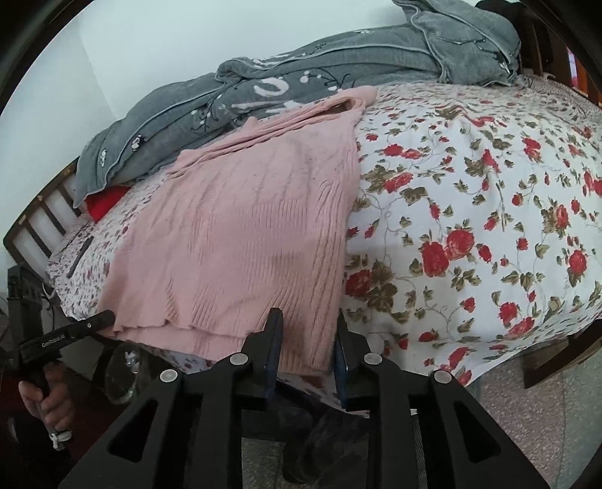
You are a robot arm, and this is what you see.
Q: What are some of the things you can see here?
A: A bed, floral sheet, pink knit garment, bunched-up denim-coloured fabric, a hand
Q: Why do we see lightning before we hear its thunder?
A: Light travels much faster than sound, so the flash reaches us first.
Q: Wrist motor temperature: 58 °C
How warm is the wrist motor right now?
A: 58 °C
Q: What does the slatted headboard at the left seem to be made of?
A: It seems to be made of dark wood.
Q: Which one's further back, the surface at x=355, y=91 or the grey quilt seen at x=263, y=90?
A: Between the surface at x=355, y=91 and the grey quilt seen at x=263, y=90, the greater distance from the camera belongs to the grey quilt seen at x=263, y=90.
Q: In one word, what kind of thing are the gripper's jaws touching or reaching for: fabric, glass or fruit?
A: Fabric
